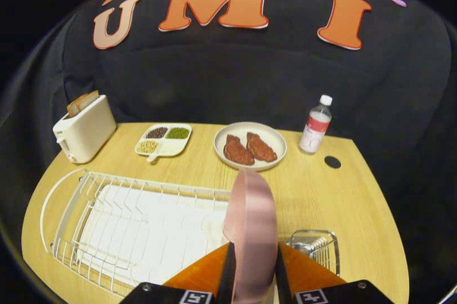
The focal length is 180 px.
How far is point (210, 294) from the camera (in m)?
0.07
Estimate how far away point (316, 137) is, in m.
0.44
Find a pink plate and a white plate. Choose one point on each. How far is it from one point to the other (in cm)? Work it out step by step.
Pink plate: at (250, 224), depth ≈ 11.4 cm
White plate: at (250, 128), depth ≈ 52.1 cm
Offset across the image ≈ 18.3 cm
Depth offset = 52.1 - 11.4 = 40.7 cm
Total distance = √(offset across the image² + depth offset²) = √(18.3² + 40.7²) = 44.6 cm
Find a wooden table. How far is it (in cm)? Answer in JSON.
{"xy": [349, 208], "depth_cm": 37.0}
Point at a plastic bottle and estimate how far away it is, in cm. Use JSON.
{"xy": [316, 125], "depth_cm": 41.5}
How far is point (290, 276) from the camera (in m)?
0.09
